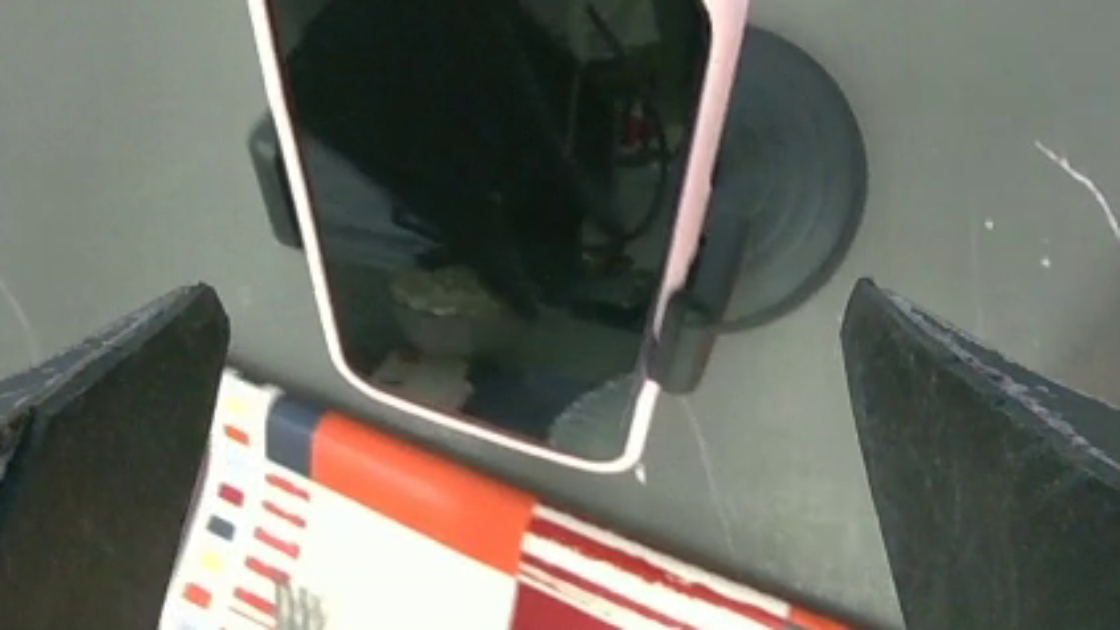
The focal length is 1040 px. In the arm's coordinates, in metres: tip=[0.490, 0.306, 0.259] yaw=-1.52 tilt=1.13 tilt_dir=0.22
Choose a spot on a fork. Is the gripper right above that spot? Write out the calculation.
Fork: pixel (300, 615)
Spot straight below the gripper: (670, 343)
Offset right in the image: about -0.185 m
Offset up in the image: about -0.094 m
Image right, in the arm's axes = (cos(yaw), sin(yaw)) = (cos(-1.52), sin(-1.52)) = (0.051, -0.999)
Image up, in the arm's axes = (-sin(yaw), cos(yaw)) = (0.999, 0.051)
Move = offset right * image right + offset up * image up = -0.185 * (0.051, -0.999) + (-0.094) * (0.999, 0.051) = (-0.103, 0.180) m
Goal = tip + move = (0.490, 0.306) + (-0.103, 0.180) = (0.387, 0.486) m
Distance to move = sqrt((-0.103)^2 + 0.180^2) = 0.207 m
Lined up (within 0.02 m)? 0.207 >= 0.02, so no
